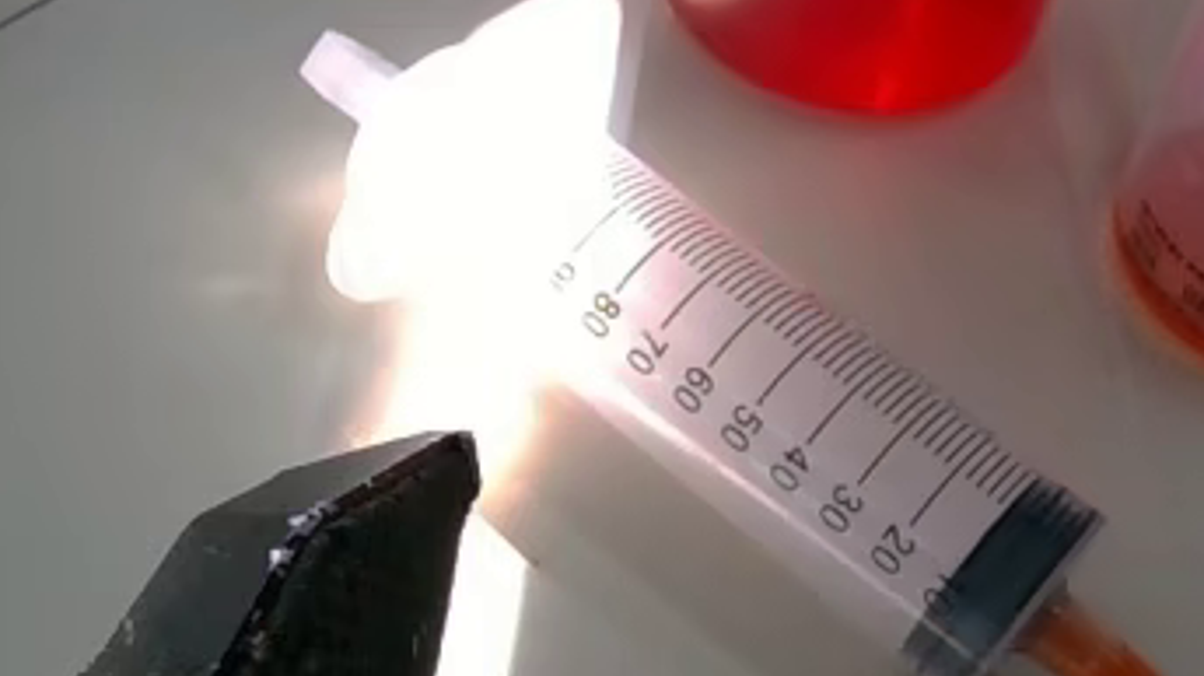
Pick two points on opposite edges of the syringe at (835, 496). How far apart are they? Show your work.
True size ≈ 3.6 cm
Endpoints: (785, 562), (923, 381)
Size in the image = √((923 − 785)² + (562 − 381)²) = 228 px
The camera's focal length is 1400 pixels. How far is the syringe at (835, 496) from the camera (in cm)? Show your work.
Distance from the camera = focal length × true size / size in the image = 1400 × 3.6 / 228 = 22.1 cm
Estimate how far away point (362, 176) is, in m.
0.27
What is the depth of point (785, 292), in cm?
23.0
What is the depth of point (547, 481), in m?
0.24
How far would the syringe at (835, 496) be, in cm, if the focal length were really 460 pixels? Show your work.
Distance from the camera = focal length × true size / size in the image = 460 × 3.6 / 228 = 7.3 cm
